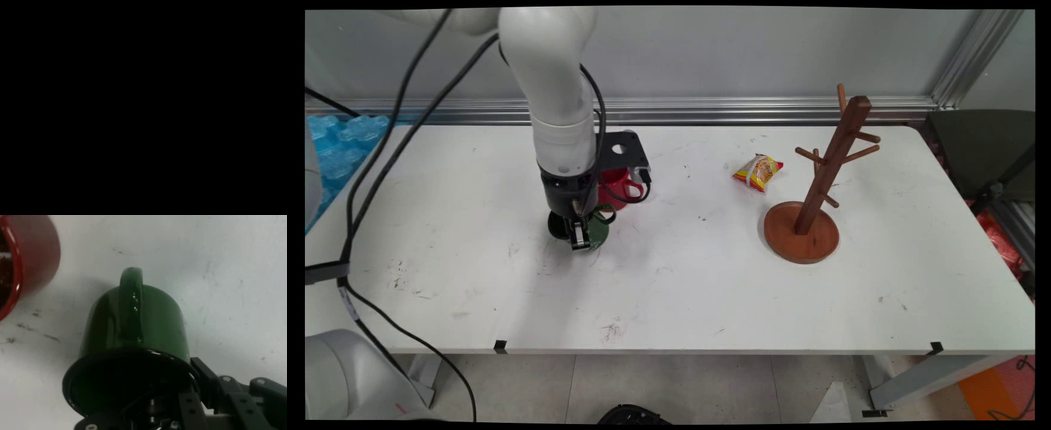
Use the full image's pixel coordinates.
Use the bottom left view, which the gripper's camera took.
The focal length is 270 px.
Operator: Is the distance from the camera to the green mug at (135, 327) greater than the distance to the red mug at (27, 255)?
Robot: no
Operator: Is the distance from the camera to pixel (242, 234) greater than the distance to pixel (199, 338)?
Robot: no
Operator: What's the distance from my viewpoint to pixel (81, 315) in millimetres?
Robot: 277 mm.
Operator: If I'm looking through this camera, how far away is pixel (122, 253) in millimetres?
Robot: Roughly 252 mm from the viewpoint.
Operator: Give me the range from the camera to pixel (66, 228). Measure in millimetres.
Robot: Depth: 249 mm.
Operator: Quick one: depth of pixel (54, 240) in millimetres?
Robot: Its depth is about 245 mm.
